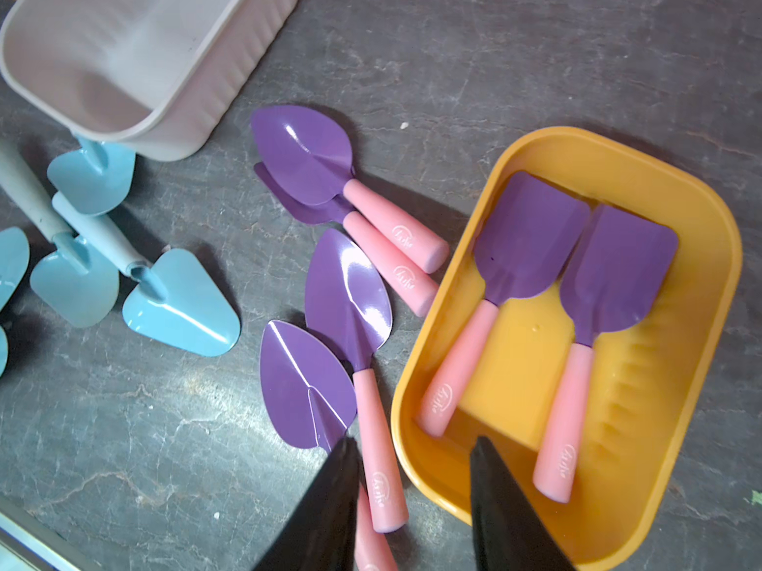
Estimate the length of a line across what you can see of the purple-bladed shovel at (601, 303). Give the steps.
Actual size ≈ 17.4 cm
Endpoints: (540, 447), (639, 217)
Apparent size = sqrt((639 - 540)^2 + (447 - 217)^2) = 250 px
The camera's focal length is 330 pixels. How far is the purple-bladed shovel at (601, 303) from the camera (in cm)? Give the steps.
Depth = focal length * actual size / apparent size = 330 * 17.4 / 250 = 23.0 cm
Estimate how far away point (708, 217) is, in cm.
21.8
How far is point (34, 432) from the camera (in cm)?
28.8
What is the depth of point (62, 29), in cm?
29.9
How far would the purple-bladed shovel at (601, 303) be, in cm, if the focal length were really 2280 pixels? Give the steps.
Depth = focal length * actual size / apparent size = 2280 * 17.4 / 250 = 158.7 cm
